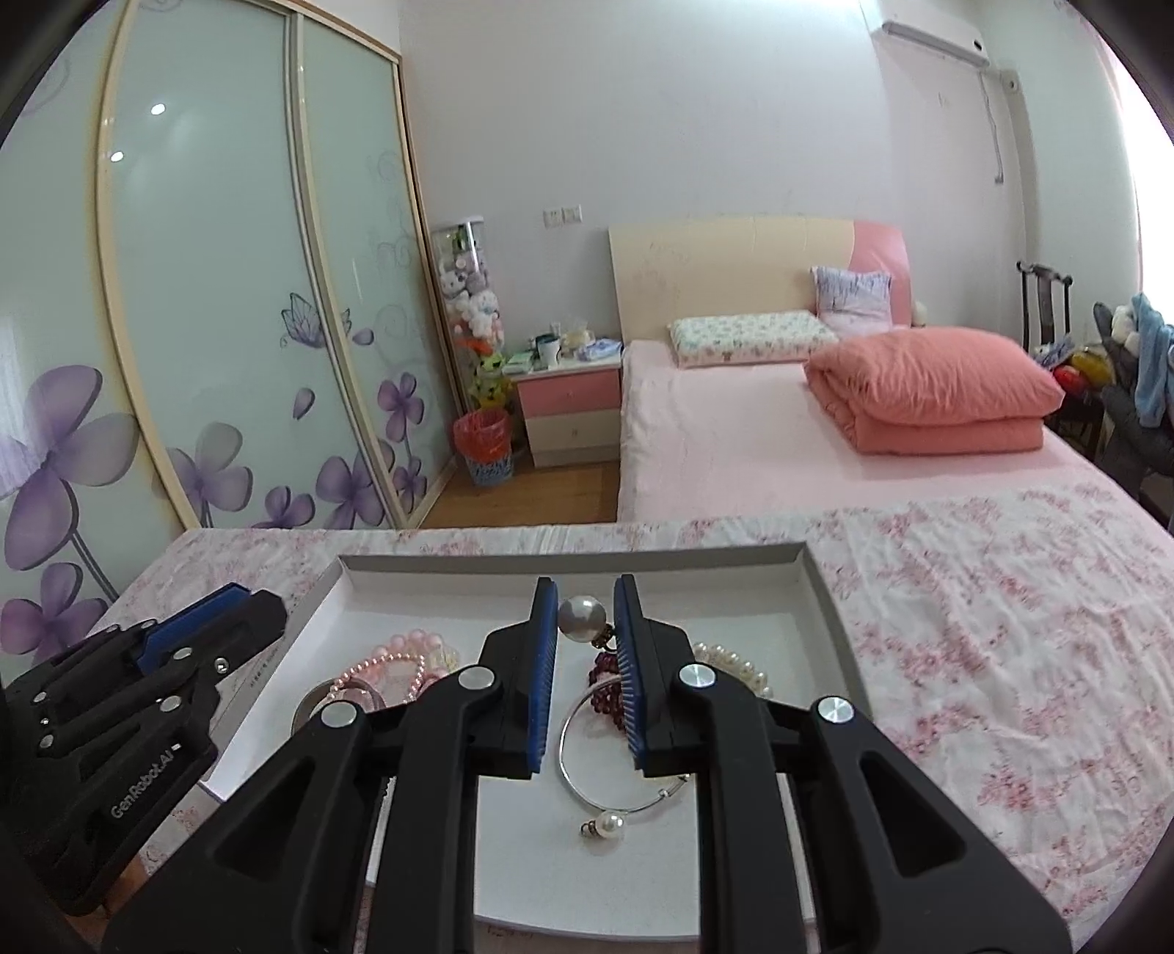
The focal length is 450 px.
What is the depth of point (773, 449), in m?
1.039
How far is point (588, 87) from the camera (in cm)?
151.6
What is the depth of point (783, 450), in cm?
103.0
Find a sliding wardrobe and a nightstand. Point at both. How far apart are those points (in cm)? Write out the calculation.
Sliding wardrobe: at (221, 346), depth ≈ 85.2 cm
Nightstand: at (569, 402), depth ≈ 190.5 cm
Offset across the image ≈ 86.8 cm
Depth offset = 190.5 - 85.2 = 105.3 cm
Total distance = √(offset across the image² + depth offset²) = √(86.8² + 105.3²) = 136.5 cm
